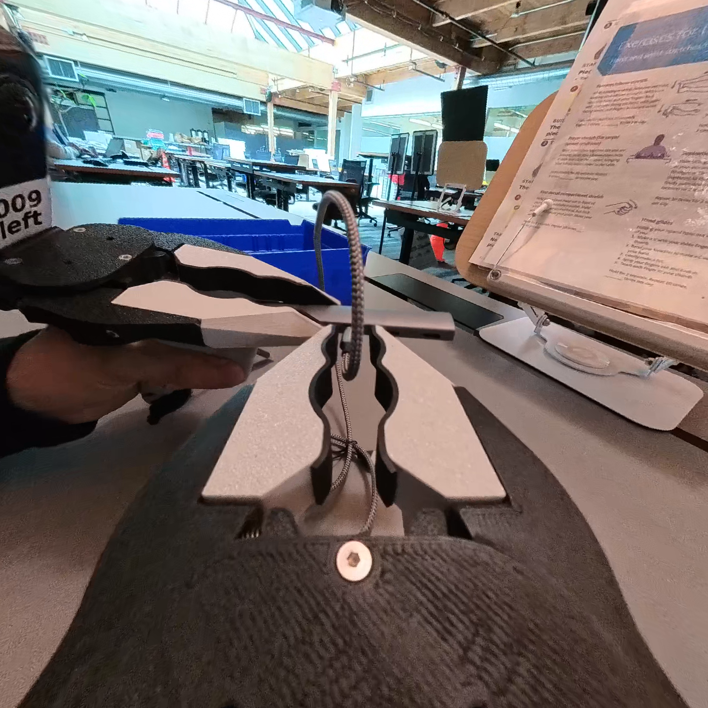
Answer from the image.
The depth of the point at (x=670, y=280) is 25.0 centimeters.
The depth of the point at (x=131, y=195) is 112.5 centimeters.
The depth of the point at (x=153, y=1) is 455.1 centimeters.
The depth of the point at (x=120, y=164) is 246.0 centimeters.
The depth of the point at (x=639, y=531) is 20.3 centimeters.
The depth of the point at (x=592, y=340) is 44.5 centimeters.
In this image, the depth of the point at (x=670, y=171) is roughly 26.3 centimeters.
